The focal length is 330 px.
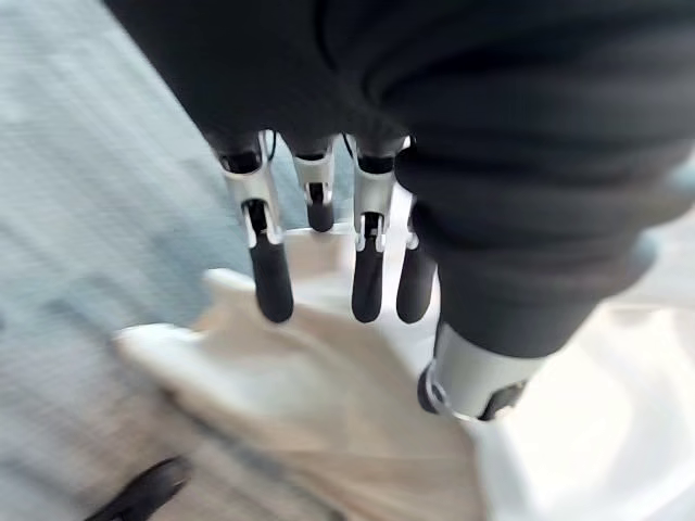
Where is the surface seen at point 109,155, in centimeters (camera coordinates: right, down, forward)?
(-43.5, -20.3, 57.7)

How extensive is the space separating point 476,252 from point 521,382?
0.157ft

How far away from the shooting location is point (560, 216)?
48 millimetres

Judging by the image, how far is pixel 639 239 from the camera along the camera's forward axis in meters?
0.058

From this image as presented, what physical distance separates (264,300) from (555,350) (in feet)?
0.374

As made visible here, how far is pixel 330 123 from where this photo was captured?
0.081 m

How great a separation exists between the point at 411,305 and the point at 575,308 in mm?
114

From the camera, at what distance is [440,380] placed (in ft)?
0.347

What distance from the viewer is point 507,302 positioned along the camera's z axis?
63mm

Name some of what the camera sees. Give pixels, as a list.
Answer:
- white fabric (325,402)

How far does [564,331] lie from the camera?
0.067 metres

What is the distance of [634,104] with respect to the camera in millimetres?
48

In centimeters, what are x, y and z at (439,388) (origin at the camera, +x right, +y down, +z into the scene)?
(2.7, 3.9, 10.9)

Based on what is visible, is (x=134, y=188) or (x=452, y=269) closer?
(x=452, y=269)

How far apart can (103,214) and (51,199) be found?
0.073 metres

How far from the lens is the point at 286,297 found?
0.148m

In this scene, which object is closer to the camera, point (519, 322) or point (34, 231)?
point (519, 322)

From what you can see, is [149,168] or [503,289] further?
[149,168]
